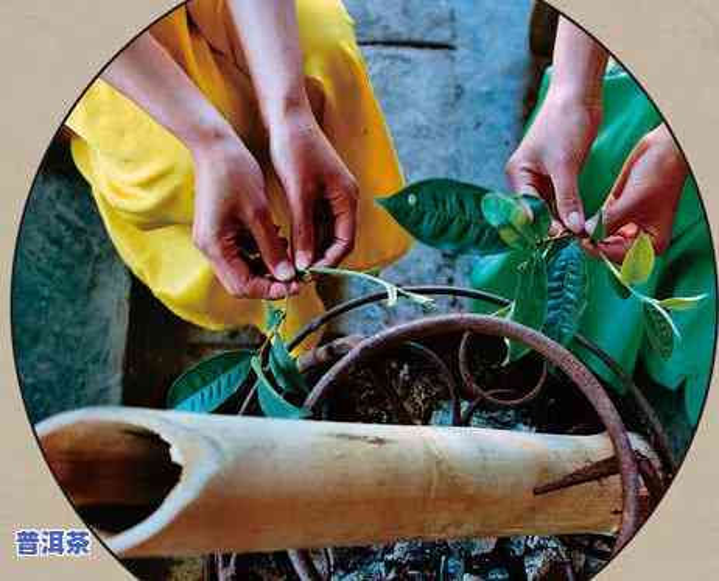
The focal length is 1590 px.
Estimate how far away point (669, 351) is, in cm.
148.0
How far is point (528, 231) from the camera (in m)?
1.448
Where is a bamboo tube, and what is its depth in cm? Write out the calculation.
Location: (318, 478)
Edge pixels: (56, 474), (617, 488)
Size in pixels = sqrt((617 - 56)^2 + (488 - 474)^2) = 561 px
True size: about 46.0 cm
Depth = focal length * true size / size in pixels = 1590 * 46.0 / 561 = 130.4 cm
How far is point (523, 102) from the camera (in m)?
1.536
